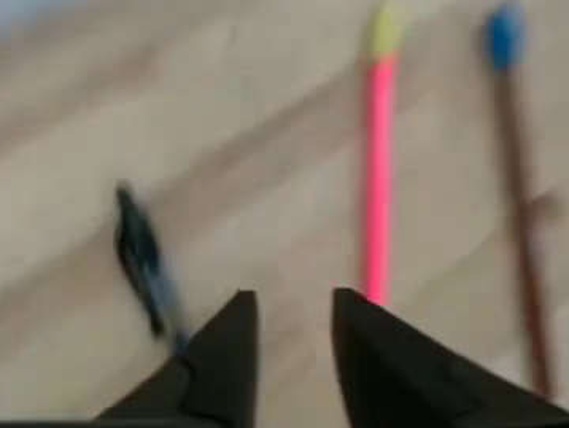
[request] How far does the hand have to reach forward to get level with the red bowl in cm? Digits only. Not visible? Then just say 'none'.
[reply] none
